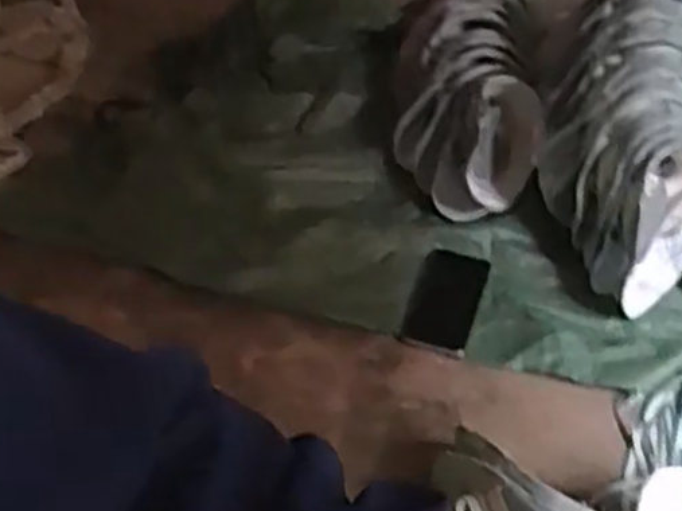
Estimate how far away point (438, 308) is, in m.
1.171
